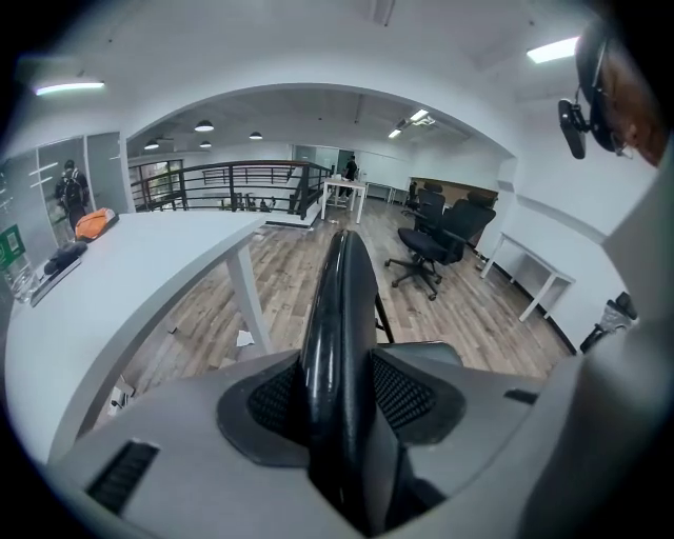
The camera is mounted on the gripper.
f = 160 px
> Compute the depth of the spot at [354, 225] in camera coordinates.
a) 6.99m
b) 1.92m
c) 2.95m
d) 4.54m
c
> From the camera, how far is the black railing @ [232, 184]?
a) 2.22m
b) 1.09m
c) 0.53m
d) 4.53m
a
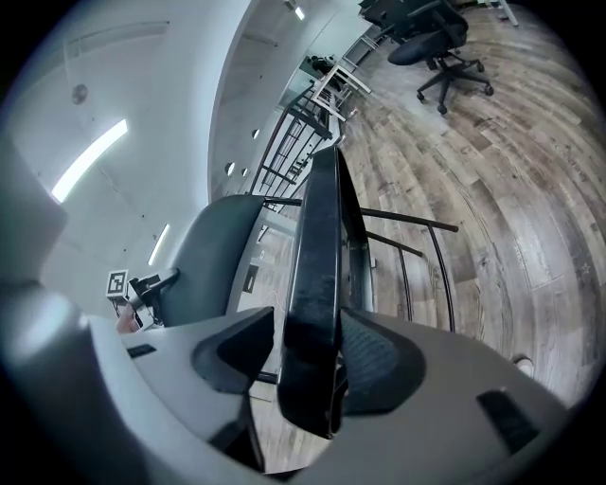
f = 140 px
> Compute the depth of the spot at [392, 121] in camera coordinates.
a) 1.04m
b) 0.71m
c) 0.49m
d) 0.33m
a
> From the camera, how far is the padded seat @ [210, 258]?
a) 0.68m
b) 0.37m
b
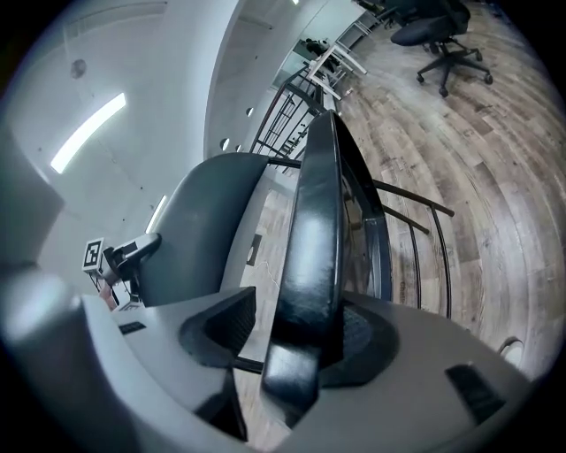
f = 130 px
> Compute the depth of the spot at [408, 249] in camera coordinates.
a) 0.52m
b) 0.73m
a
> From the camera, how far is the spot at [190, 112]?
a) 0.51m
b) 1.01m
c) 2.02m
c
